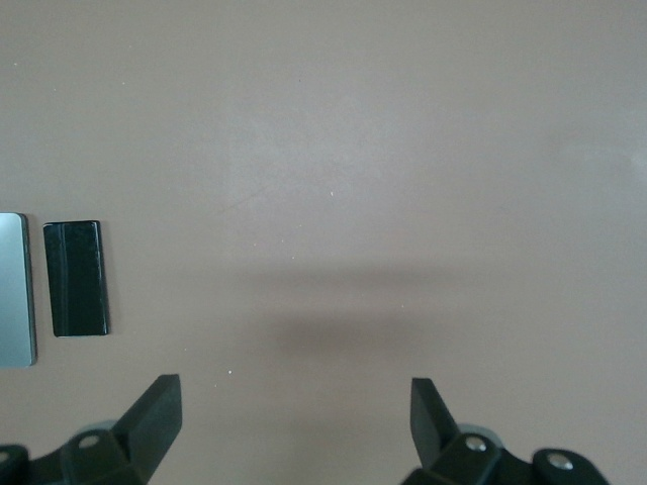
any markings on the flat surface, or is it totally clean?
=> It has a few tiny white specks scattered across it.
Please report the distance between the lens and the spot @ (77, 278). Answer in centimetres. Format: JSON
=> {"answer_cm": 52.6}
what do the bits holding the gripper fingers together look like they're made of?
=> The round fasteners on the gripper look like shiny metal.
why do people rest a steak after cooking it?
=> Resting helps the meat hold onto its juices when it's cut.
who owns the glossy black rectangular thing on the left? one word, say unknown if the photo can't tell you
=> Unknown
